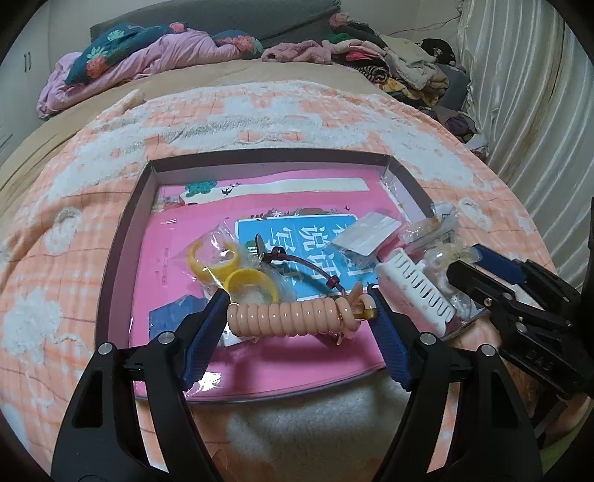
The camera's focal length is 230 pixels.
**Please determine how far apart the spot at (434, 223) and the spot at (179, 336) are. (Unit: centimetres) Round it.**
About 20 cm.

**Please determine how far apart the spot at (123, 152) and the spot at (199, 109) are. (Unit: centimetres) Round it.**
About 20 cm.

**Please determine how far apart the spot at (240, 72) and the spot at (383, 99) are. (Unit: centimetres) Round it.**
About 57 cm.

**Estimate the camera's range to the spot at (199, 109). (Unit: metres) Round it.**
About 0.40 m.

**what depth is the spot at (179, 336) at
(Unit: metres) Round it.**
About 0.07 m.

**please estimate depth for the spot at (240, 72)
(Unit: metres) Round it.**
About 0.73 m.

